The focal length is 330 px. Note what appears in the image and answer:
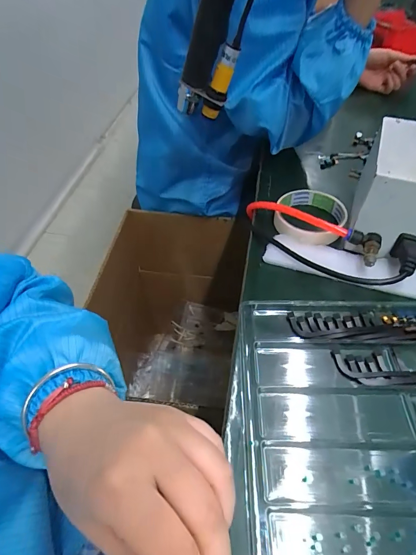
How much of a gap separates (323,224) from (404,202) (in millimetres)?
80

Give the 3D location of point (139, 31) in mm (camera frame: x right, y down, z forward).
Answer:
(-94, -332, 448)

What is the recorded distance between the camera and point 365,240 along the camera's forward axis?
347 mm

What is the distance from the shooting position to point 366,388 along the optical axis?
28.0 centimetres

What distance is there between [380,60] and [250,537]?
691 millimetres

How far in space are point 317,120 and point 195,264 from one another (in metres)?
0.458

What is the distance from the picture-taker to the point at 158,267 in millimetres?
848

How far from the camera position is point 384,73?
22.95 inches

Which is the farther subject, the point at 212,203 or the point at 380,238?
the point at 212,203

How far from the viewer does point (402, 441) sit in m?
0.255

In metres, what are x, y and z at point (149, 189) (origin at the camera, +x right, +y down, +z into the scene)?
(-0.120, -0.179, 0.678)

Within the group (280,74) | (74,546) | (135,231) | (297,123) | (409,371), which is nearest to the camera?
(409,371)

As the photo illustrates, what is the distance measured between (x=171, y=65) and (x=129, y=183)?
4.328 feet

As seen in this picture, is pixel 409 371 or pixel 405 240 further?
pixel 405 240

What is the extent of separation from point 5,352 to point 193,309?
2.316ft

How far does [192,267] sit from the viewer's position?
0.830 metres

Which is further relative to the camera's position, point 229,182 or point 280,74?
point 229,182

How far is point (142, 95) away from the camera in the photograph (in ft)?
1.783

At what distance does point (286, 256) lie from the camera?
1.202 ft

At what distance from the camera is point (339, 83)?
14.99 inches

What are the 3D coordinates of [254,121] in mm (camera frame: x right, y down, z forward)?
(63, -210, 446)

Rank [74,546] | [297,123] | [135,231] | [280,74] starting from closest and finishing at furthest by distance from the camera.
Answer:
1. [74,546]
2. [280,74]
3. [297,123]
4. [135,231]

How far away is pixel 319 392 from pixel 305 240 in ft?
0.565
